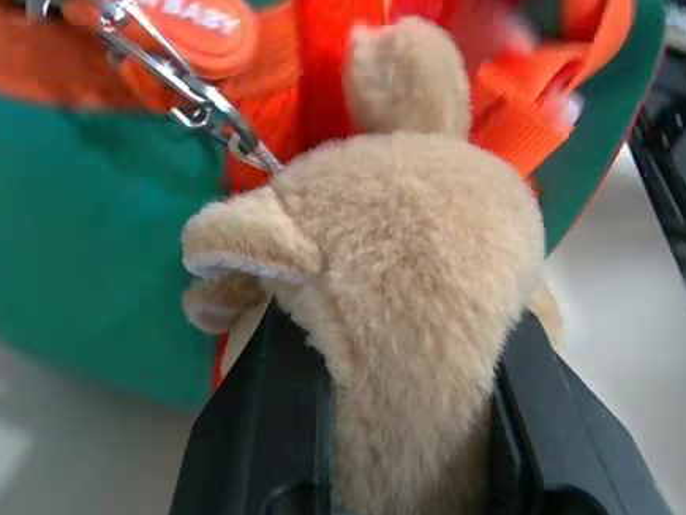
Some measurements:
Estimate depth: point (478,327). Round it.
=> 7 cm.
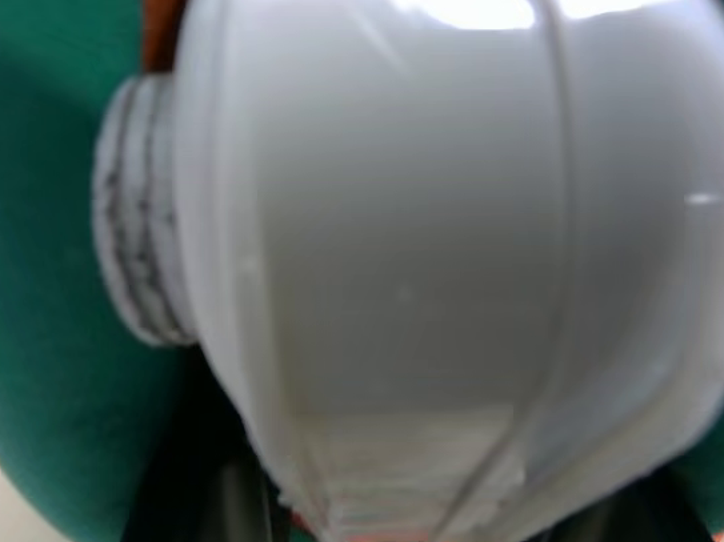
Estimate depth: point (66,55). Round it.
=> 5 cm.
